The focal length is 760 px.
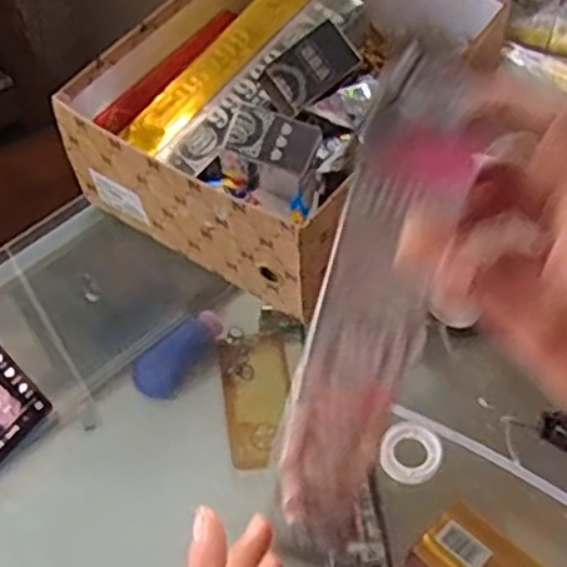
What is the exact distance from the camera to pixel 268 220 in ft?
1.679

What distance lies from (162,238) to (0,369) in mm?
175

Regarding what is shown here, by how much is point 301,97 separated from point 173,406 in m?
0.383

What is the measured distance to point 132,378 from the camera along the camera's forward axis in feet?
2.623

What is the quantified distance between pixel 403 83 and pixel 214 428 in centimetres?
60.7

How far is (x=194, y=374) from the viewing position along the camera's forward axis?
81.6 cm

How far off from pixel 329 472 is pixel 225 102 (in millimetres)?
357

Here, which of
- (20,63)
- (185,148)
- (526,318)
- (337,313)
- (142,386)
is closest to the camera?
(526,318)

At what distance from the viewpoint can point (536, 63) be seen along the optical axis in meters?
0.708

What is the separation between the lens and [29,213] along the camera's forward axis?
1.497 metres

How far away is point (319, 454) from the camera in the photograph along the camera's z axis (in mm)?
339

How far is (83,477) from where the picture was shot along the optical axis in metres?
0.784

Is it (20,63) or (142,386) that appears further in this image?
(20,63)

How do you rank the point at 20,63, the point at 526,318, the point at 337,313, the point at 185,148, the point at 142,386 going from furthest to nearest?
the point at 20,63, the point at 142,386, the point at 185,148, the point at 337,313, the point at 526,318

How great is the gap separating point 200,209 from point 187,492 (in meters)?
0.390

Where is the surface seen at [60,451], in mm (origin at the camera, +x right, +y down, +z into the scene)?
(-234, 176, 776)

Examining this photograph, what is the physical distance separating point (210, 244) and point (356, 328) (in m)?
0.287

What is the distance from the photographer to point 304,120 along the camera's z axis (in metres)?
0.574

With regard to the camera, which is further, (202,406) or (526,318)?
(202,406)

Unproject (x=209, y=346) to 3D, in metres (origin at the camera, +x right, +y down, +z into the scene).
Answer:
(-0.080, 0.068, 0.819)

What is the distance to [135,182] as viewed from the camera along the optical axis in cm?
58.3

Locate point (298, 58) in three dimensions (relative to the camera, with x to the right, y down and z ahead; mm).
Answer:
(10, -164, 572)

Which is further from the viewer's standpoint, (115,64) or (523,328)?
(115,64)
